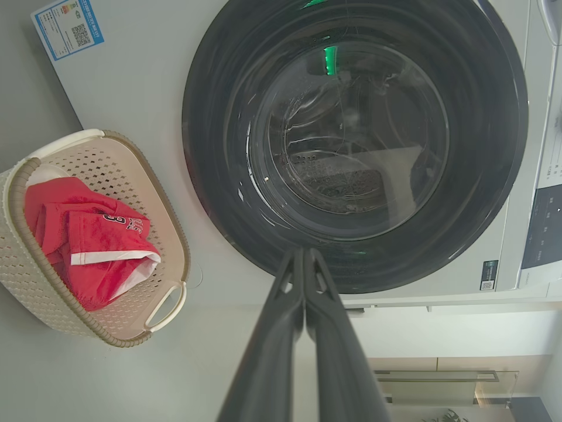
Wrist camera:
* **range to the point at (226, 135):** 39cm
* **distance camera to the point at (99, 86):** 39cm
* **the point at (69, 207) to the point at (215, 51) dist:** 26cm
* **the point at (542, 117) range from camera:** 31cm
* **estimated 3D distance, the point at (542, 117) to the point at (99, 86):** 56cm
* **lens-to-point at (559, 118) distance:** 30cm
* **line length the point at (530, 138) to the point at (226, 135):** 38cm
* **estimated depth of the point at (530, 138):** 32cm
